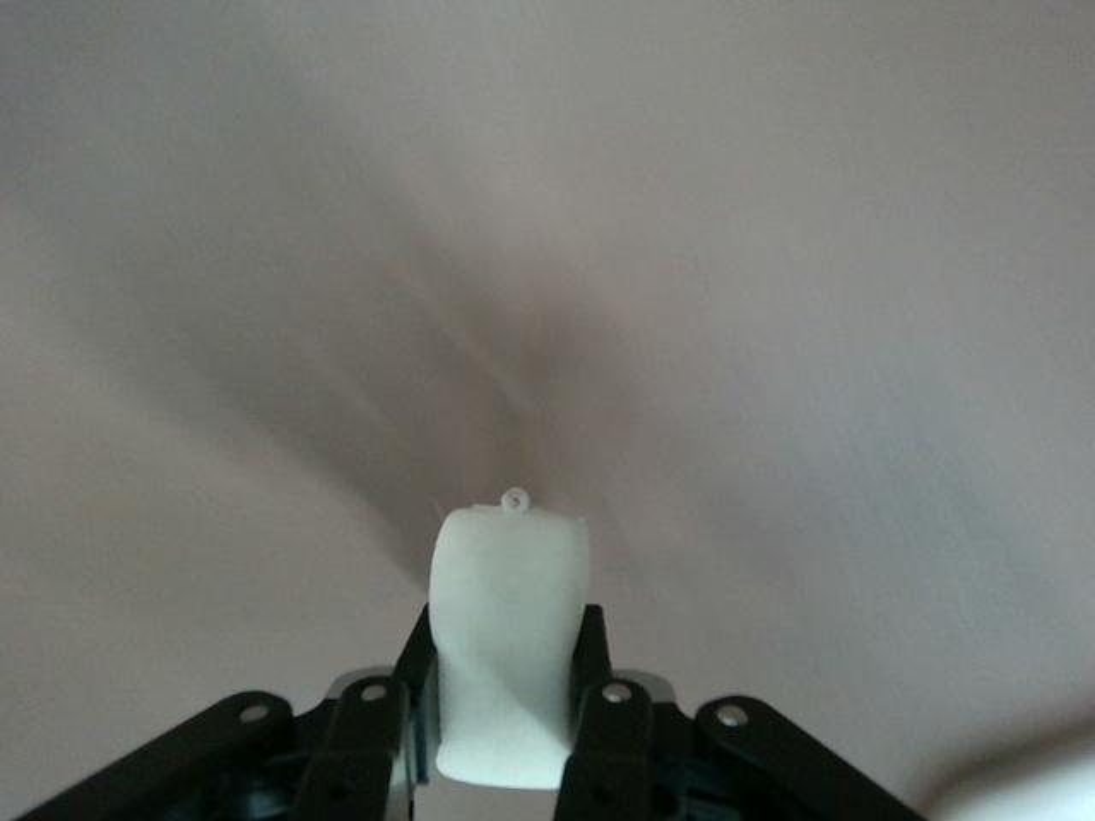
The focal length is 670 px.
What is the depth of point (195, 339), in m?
0.175
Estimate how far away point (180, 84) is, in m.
0.152
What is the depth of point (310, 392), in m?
0.179
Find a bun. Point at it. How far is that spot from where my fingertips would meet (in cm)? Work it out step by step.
Where the fingertips would meet: at (511, 668), depth ≈ 16.4 cm
Bun: at (505, 599), depth ≈ 13.6 cm
Forward = object depth - fingertip depth = 13.6 - 16.4 = -2.8 cm
Right of the fingertips ≈ 0.1 cm
Down from the fingertips ≈ -2.5 cm
Straight-line distance = √(forward² + right² + down²) = √((-2.8)² + 0.1² + (-2.5)²) = 3.8 cm
